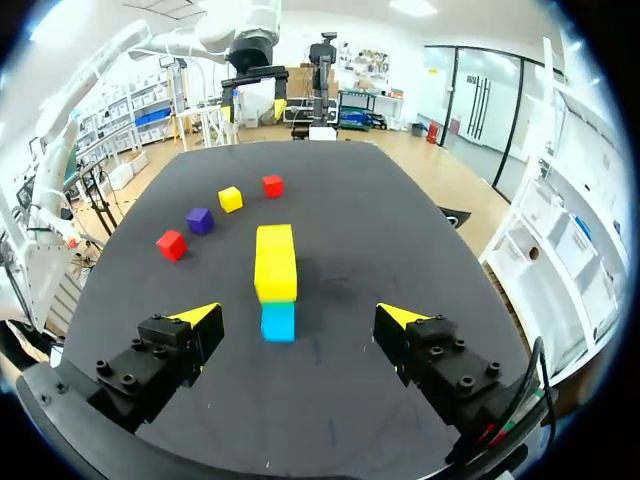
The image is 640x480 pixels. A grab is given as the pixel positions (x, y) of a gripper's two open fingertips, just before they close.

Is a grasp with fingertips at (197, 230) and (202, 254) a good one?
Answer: No

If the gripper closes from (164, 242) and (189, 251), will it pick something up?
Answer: Yes

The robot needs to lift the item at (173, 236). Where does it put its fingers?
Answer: [[159, 263], [187, 236]]

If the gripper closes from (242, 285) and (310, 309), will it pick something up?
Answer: Yes

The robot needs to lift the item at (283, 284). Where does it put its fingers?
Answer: [[248, 274], [307, 271]]

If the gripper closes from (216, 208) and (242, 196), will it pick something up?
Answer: Yes

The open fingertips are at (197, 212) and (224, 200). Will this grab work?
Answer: No

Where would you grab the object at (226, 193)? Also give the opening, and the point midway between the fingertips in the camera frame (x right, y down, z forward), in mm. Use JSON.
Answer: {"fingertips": [[217, 209], [245, 197]], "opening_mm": 55, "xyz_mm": [-132, -52, 356]}

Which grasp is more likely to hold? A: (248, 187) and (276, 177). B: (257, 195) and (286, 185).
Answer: B

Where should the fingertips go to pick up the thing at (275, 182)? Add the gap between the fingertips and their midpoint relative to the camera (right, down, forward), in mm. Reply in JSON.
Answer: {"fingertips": [[257, 191], [287, 188]], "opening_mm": 57, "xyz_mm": [-63, -81, 391]}

